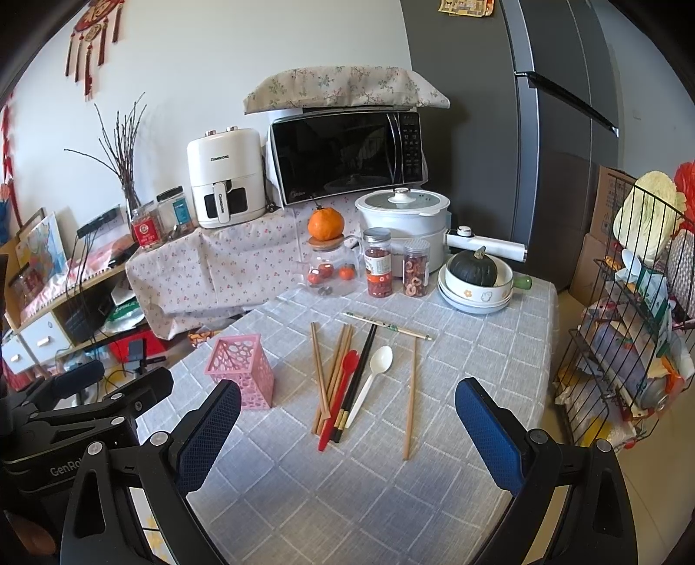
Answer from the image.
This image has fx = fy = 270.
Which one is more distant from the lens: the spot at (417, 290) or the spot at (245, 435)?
The spot at (417, 290).
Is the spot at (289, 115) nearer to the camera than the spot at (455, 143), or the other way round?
The spot at (289, 115).
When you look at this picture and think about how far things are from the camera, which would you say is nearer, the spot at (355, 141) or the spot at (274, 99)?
The spot at (274, 99).
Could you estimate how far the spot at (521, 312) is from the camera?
50.0cm.
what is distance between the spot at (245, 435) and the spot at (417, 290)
44.9cm.
